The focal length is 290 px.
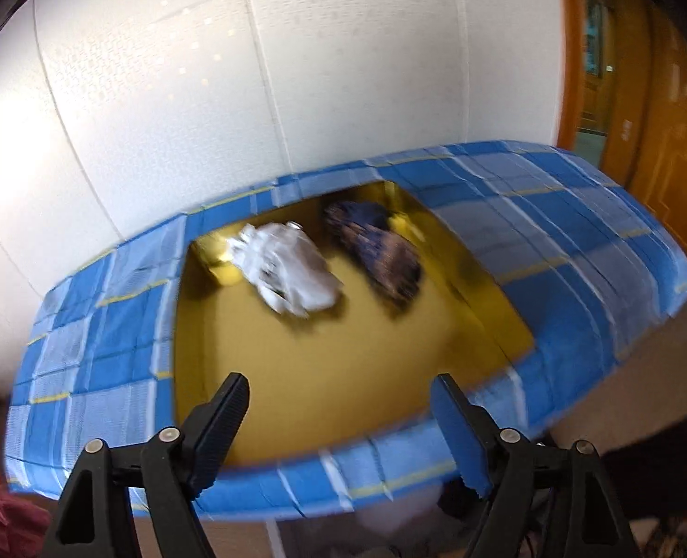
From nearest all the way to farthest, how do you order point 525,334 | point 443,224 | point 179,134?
point 525,334 < point 443,224 < point 179,134

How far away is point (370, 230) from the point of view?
0.945 feet

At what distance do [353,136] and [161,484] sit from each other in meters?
0.56

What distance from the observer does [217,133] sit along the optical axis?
425 millimetres

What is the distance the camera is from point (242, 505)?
0.17 m

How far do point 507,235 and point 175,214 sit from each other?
571 millimetres

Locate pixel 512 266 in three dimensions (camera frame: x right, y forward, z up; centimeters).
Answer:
(18.7, 27.9, 1.5)

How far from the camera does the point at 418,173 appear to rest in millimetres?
444

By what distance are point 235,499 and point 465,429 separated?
0.21 metres

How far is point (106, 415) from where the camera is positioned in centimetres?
21.4

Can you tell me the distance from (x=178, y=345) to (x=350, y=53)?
0.51 m

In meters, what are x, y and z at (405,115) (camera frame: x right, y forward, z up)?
(0.121, 0.490, 0.323)

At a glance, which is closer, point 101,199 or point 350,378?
point 350,378

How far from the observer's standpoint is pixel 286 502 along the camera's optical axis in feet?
0.57

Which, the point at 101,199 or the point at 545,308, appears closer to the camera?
the point at 545,308

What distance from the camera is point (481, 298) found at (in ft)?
0.80

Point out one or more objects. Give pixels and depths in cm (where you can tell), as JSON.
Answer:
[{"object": "wooden door", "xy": [657, 114]}, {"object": "blue checked cover", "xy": [564, 253], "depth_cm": 27.9}, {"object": "white crumpled cloth", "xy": [290, 267], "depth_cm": 26.6}, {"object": "gold tray", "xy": [341, 360], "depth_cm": 24.9}, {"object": "dark patterned cloth", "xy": [378, 249], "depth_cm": 26.8}]

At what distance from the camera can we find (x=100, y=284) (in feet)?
1.26
